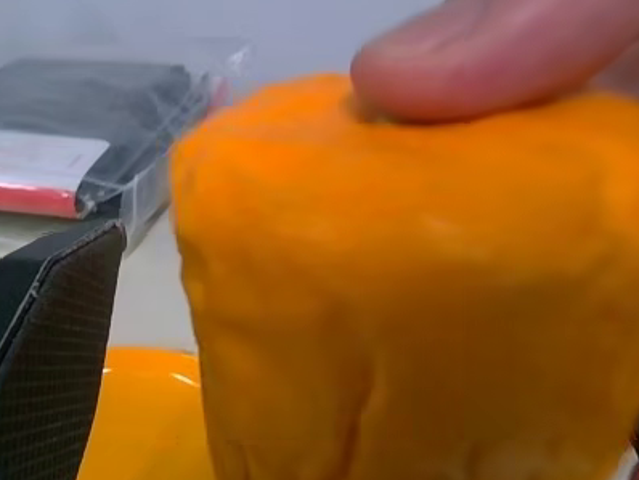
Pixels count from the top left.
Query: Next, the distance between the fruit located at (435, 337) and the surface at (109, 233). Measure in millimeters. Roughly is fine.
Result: 50 mm
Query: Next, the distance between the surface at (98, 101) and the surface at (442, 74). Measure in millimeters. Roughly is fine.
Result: 505 mm
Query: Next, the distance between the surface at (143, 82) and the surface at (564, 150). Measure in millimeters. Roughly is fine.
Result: 551 mm
